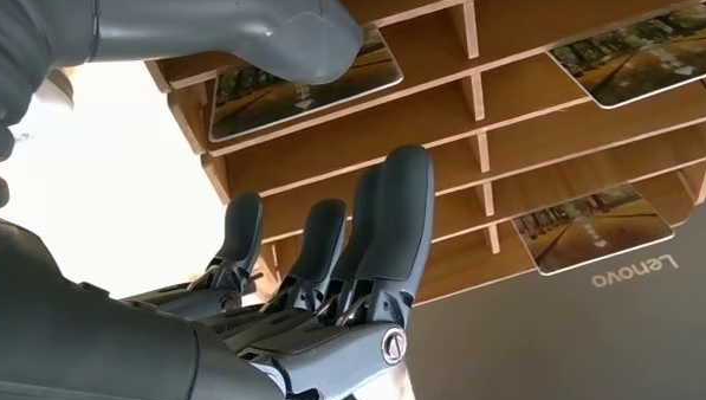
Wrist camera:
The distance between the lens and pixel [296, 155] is 8 in.
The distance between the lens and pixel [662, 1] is 7 in.
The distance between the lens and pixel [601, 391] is 12 in.
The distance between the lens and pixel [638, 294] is 14 in.
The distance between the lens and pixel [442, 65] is 7 in.
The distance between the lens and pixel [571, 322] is 14 in.
